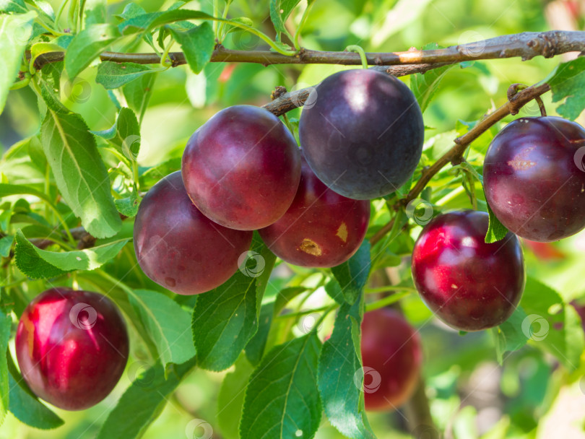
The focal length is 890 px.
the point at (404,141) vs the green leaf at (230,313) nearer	point at (404,141)
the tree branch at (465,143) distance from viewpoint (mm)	272
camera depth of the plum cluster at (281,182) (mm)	259
